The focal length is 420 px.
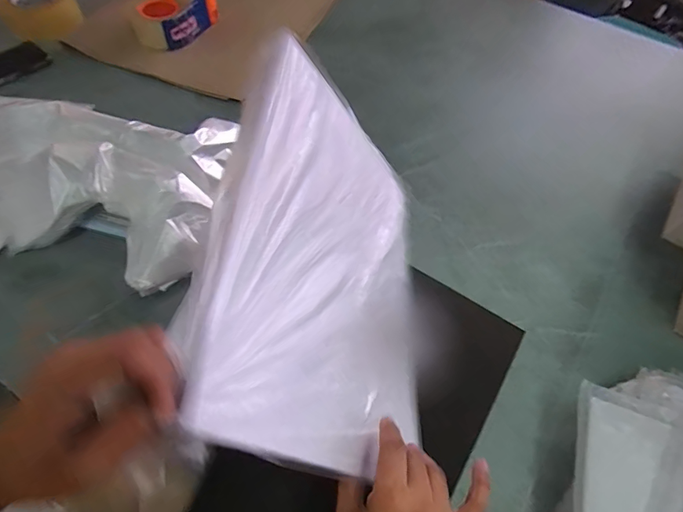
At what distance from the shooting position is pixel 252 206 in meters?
0.299

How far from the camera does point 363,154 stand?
1.662 ft

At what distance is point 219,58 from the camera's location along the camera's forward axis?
1.239 m

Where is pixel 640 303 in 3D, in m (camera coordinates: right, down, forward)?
(0.392, 0.062, 0.545)

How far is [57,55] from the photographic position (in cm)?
82.2

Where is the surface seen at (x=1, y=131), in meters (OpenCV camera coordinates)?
(-0.525, -0.193, 0.642)

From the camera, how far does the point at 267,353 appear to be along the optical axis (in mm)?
257

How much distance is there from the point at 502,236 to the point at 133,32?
844 mm

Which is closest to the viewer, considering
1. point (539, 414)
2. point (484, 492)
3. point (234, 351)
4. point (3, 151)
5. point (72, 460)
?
point (72, 460)

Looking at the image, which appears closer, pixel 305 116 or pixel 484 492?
pixel 484 492

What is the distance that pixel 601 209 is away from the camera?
66.4cm

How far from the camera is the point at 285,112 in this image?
373 mm

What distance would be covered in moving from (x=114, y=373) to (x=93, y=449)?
1.35 inches

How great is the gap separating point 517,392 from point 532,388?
2.0 centimetres

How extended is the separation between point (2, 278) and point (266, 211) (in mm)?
458

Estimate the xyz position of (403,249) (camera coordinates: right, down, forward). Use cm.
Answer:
(7.5, -0.8, 50.6)

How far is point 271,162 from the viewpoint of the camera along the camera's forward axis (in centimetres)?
33.2

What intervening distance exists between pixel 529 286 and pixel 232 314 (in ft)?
1.444

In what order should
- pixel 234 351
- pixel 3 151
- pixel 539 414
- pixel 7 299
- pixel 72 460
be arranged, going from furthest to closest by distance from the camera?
pixel 3 151 → pixel 7 299 → pixel 539 414 → pixel 234 351 → pixel 72 460

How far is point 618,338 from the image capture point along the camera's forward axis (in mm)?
514

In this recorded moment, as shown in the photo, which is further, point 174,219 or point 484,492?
point 174,219

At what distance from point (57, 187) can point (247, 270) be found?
1.245 feet

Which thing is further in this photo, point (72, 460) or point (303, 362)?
point (303, 362)
